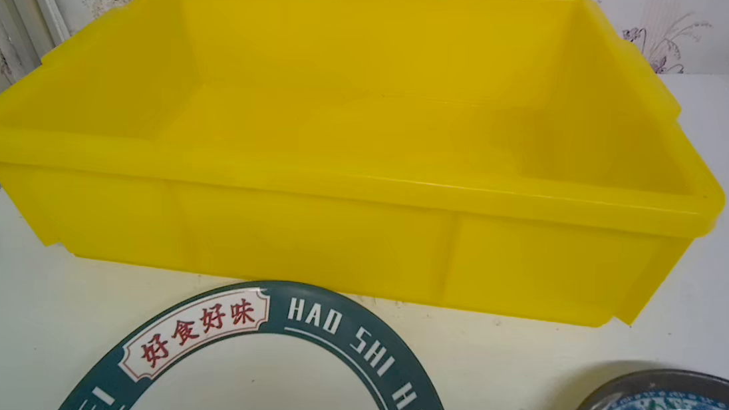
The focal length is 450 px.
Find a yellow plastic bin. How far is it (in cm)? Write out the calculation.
Pixel: (253, 184)
Edges: (11, 87), (713, 178)
Apparent span = √((713 - 11)² + (178 - 87)²) = 708 px
True span ≈ 35.9 cm
Distance from the camera = focal length · true span / apparent span = 450 · 35.9 / 708 = 22.8 cm
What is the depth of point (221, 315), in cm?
24.6
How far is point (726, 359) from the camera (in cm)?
24.1
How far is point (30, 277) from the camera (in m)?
0.278
